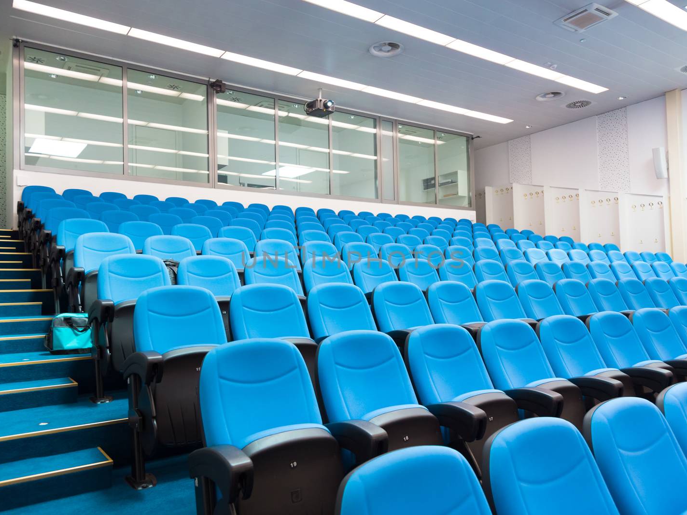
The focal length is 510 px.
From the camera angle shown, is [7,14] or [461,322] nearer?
[461,322]

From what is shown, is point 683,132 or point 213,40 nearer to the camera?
point 213,40

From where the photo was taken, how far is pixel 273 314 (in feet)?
7.50

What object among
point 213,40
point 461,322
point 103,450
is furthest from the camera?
point 213,40

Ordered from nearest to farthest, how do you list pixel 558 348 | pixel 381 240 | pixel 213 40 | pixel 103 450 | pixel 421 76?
pixel 103 450, pixel 558 348, pixel 381 240, pixel 213 40, pixel 421 76

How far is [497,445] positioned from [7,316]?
10.7 ft

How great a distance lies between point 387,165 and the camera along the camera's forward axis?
30.0ft

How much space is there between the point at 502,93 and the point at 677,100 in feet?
8.90

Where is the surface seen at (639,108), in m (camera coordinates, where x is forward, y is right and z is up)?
(8.46, 4.95, 2.50)

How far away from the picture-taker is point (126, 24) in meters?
5.72

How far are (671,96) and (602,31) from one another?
9.76ft

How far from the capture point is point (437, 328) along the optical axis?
200 cm

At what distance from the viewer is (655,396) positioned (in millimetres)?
2435

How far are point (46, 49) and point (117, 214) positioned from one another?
3.23 m

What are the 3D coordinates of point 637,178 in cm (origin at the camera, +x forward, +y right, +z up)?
(847, 492, 132)

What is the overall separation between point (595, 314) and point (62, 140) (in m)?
6.21

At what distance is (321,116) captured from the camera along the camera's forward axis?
7.54 m

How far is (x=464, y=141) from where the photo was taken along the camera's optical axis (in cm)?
1035

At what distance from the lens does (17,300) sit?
3453 millimetres

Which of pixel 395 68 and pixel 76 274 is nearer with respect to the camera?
pixel 76 274

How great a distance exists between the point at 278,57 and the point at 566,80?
13.7ft

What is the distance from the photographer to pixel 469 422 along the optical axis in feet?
5.12

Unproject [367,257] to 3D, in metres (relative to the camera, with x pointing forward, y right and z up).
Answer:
(4.05, 0.19, 0.00)
